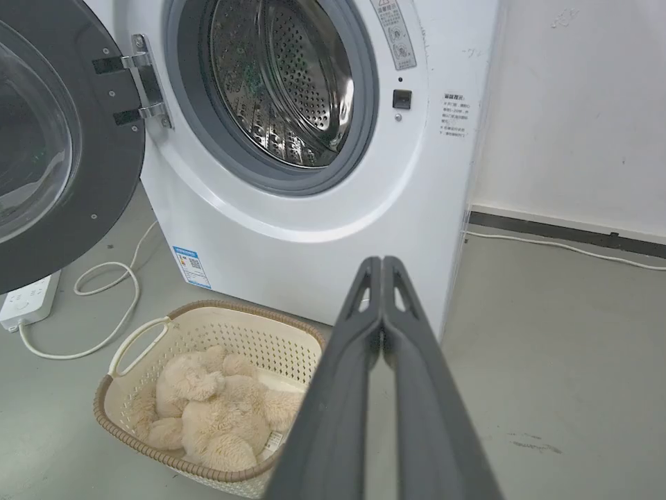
Is it the point at <219, 182> or the point at <504, 129> that's farther from the camera?
the point at <504, 129>
is the point at <654, 96> further away than 30 cm from cam
yep
Check if the point at <397, 52> is closer to camera than the point at <224, 456>.
yep
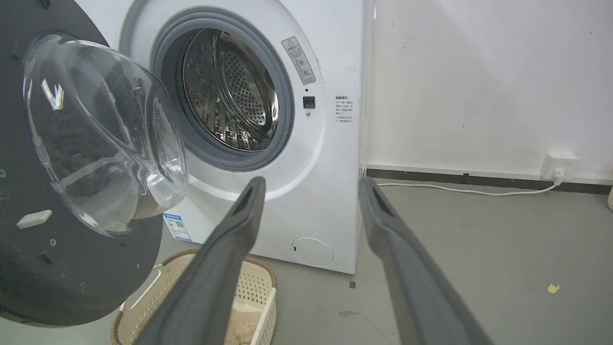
Is it the point at <454, 35> or the point at <168, 52> that's farther from the camera?
the point at <454, 35>
is the point at <150, 291> further away than 90 cm from cam
nope
Check if the point at <552, 311> is closer to camera than the point at <436, 198>.
yep
